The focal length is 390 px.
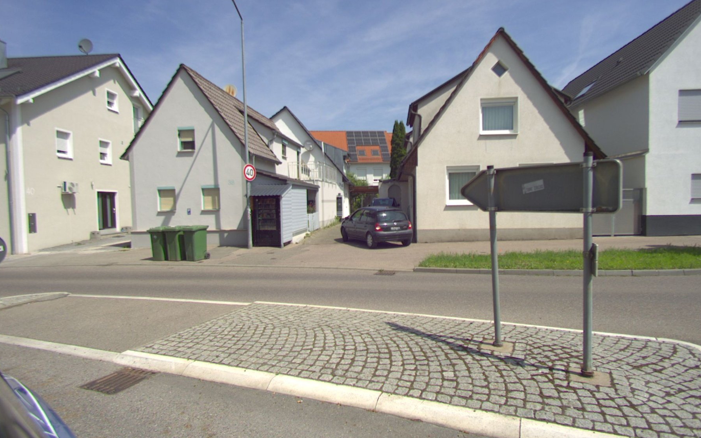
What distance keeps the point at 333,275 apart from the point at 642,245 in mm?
10373

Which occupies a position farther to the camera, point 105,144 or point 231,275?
point 105,144

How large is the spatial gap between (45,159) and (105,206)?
14.9ft

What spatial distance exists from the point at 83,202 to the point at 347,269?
1615 cm

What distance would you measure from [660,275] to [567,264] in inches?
64.5

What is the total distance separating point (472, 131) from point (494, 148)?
99cm

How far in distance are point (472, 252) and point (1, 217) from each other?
18.2 meters

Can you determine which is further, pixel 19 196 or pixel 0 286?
pixel 19 196

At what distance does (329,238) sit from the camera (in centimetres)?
1733

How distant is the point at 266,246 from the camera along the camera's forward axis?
14.6m

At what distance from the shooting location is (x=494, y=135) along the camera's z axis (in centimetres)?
1447

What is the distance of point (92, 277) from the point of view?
10.2 metres

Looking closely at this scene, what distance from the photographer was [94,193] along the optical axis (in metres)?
20.0

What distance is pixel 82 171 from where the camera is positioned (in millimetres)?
19124

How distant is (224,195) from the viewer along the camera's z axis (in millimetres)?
15542

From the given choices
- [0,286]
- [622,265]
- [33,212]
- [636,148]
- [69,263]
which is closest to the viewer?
[622,265]

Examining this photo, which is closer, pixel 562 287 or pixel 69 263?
pixel 562 287

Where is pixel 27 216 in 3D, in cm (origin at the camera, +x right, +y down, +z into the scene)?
(-1322, -10, 1598)

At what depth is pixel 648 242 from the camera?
13.1m

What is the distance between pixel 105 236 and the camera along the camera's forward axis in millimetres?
20382

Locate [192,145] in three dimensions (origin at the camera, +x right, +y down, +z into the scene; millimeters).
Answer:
(-6477, -2936, 15958)

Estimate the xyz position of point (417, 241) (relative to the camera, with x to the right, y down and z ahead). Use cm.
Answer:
(255, 84, 1488)

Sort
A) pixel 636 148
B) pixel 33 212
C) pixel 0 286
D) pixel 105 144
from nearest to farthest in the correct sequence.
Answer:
pixel 0 286 < pixel 636 148 < pixel 33 212 < pixel 105 144
